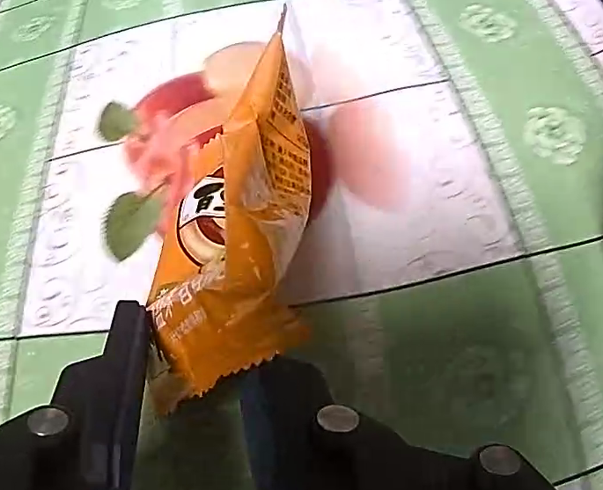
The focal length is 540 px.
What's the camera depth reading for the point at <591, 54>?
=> ~169 millimetres.
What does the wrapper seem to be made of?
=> It seems to be made of thin, shiny plastic film.
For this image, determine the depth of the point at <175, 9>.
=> ~211 millimetres.
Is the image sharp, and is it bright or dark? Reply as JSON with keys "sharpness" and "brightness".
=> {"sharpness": "somewhat soft", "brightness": "bright"}
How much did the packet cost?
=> I can't tell its price from the photo.
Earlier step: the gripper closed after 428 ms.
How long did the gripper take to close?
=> The gripper took 428 ms to close.
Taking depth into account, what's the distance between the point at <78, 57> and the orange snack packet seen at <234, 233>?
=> ~139 millimetres.
